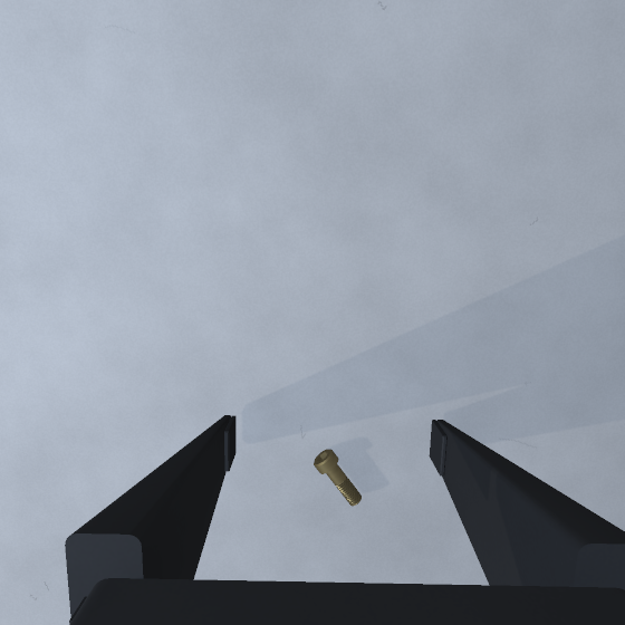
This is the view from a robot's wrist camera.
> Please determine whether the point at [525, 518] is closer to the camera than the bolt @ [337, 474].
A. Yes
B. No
A. Yes
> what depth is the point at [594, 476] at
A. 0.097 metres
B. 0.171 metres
B. 0.171 metres
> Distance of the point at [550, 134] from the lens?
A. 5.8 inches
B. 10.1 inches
A. 5.8 inches
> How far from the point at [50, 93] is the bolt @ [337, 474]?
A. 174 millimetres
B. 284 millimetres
A. 174 millimetres
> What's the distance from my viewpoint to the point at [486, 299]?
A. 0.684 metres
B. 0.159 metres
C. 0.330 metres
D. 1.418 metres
B. 0.159 metres
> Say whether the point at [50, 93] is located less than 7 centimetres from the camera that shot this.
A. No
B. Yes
A. No
